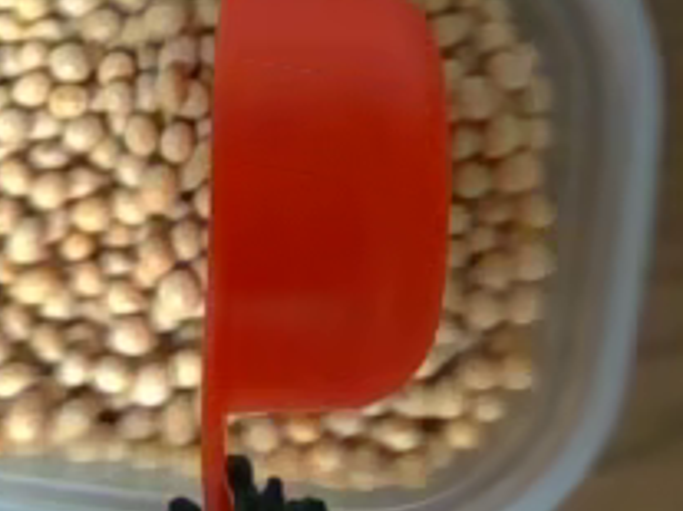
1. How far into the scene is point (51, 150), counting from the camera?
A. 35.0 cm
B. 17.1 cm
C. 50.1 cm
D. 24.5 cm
B
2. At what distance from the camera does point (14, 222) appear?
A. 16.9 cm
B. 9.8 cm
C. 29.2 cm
A
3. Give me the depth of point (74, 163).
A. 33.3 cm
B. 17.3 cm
B
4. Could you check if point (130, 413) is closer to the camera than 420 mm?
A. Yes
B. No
A
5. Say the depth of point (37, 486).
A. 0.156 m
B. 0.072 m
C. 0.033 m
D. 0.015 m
A
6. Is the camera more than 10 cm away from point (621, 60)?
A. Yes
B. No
A
